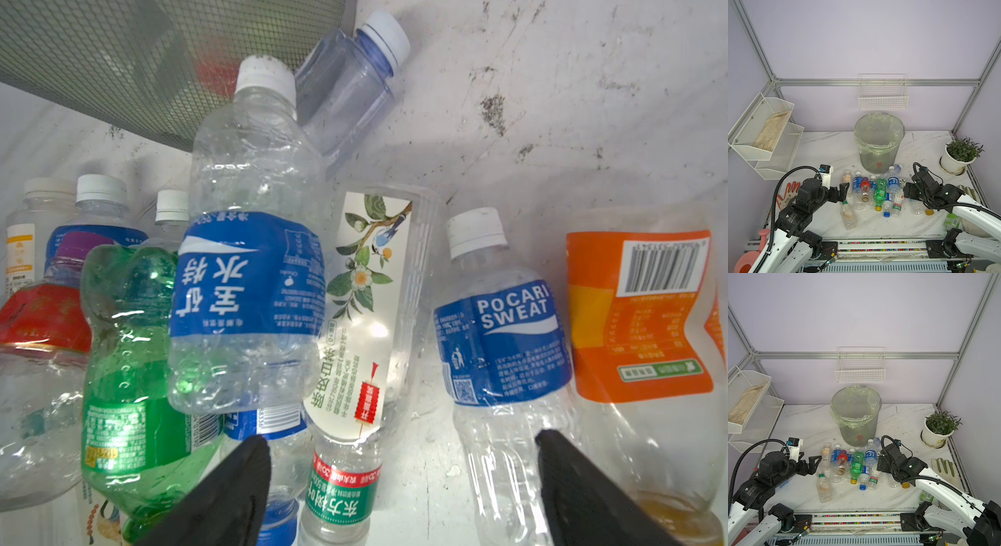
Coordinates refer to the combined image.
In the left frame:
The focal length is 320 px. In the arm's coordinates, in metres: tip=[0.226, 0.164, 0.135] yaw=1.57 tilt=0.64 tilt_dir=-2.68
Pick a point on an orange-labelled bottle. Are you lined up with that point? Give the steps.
Orange-labelled bottle: at (641, 315)
Where the gripper would land if lowered straight down: (442, 383)
Error right in the image ≈ 0.091 m
Error up in the image ≈ 0.034 m
Image right, in the arm's axes = (cos(yaw), sin(yaw)) = (cos(1.57), sin(1.57)) = (0.001, 1.000)
Image up, in the arm's axes = (-sin(yaw), cos(yaw)) = (-1.000, 0.001)
Move = error right × image right + error up × image up = 0.091 × (0.001, 1.000) + 0.034 × (-1.000, 0.001) = (-0.034, 0.091) m
Goal = tip + move = (0.226, 0.164) + (-0.034, 0.091) = (0.192, 0.255) m
Length of the move = √((-0.034)² + 0.091²) = 0.097 m
Lined up (within 0.02 m)? 0.097 ≥ 0.02, so no
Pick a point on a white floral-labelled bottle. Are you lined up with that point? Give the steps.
White floral-labelled bottle: at (368, 310)
Where the gripper would land if lowered straight down: (442, 383)
Error right in the image ≈ -0.034 m
Error up in the image ≈ 0.036 m
Image right, in the arm's axes = (cos(yaw), sin(yaw)) = (cos(1.57), sin(1.57)) = (0.001, 1.000)
Image up, in the arm's axes = (-sin(yaw), cos(yaw)) = (-1.000, 0.001)
Move = error right × image right + error up × image up = -0.034 × (0.001, 1.000) + 0.036 × (-1.000, 0.001) = (-0.036, -0.034) m
Goal = tip + move = (0.226, 0.164) + (-0.036, -0.034) = (0.190, 0.130) m
Length of the move = √((-0.036)² + (-0.034)²) = 0.050 m
Lined up (within 0.02 m)? 0.050 ≥ 0.02, so no
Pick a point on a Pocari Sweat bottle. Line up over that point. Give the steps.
Pocari Sweat bottle: at (501, 324)
Where the gripper would land if lowered straight down: (442, 383)
Error right in the image ≈ 0.031 m
Error up in the image ≈ 0.030 m
Image right, in the arm's axes = (cos(yaw), sin(yaw)) = (cos(1.57), sin(1.57)) = (0.001, 1.000)
Image up, in the arm's axes = (-sin(yaw), cos(yaw)) = (-1.000, 0.001)
Move = error right × image right + error up × image up = 0.031 × (0.001, 1.000) + 0.030 × (-1.000, 0.001) = (-0.030, 0.031) m
Goal = tip + move = (0.226, 0.164) + (-0.030, 0.031) = (0.196, 0.195) m
Length of the move = √((-0.030)² + 0.031²) = 0.043 m
Lined up before the move (within 0.02 m)? 0.043 ≥ 0.02, so no
